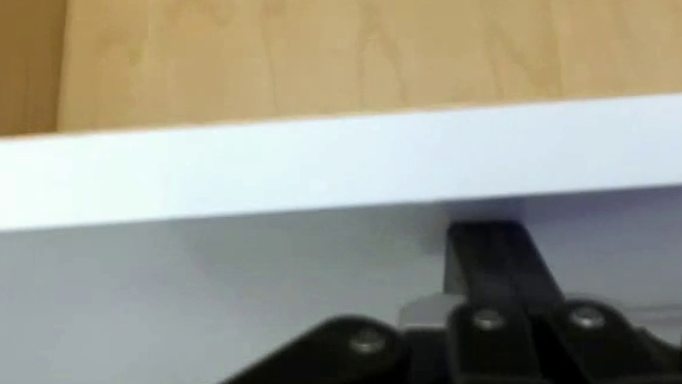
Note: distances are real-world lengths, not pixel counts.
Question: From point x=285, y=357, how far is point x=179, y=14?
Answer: Around 20.9 cm

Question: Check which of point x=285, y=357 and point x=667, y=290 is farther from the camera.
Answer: Point x=667, y=290

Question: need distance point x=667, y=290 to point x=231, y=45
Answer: Around 16.2 cm

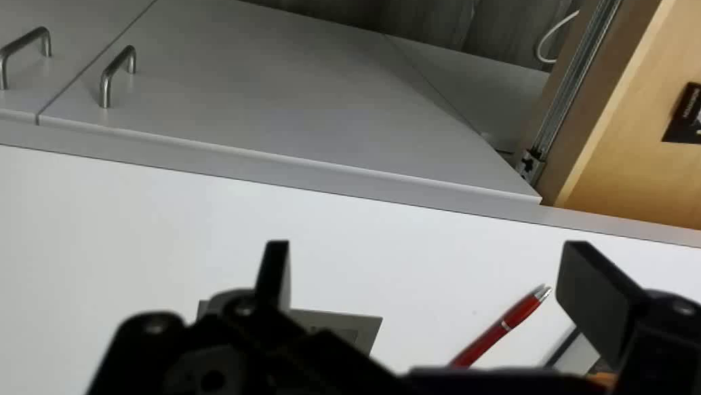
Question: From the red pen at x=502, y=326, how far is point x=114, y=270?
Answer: Around 35.8 cm

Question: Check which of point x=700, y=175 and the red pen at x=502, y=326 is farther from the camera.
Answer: Point x=700, y=175

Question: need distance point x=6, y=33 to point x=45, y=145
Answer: Around 26.0 cm

